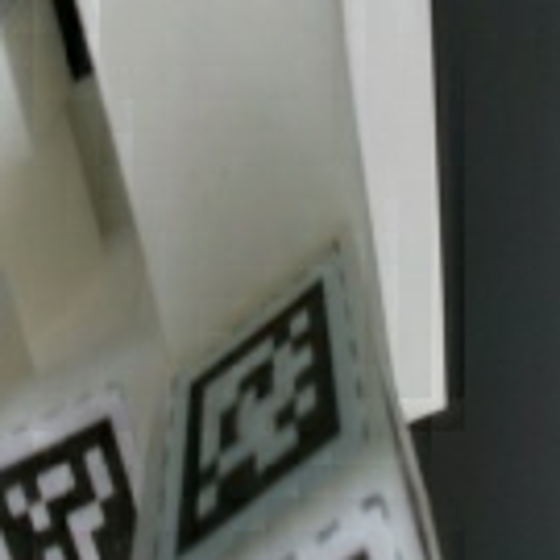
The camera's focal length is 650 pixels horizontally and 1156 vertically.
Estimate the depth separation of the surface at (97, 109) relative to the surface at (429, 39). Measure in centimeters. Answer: 2.7 cm
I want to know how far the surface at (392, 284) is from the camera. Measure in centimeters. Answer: 17.8 cm
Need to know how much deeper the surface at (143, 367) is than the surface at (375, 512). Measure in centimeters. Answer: 3.2 cm
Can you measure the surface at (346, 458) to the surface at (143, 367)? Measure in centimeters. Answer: 4.1 cm
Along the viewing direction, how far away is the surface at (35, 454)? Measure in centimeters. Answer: 10.2 cm
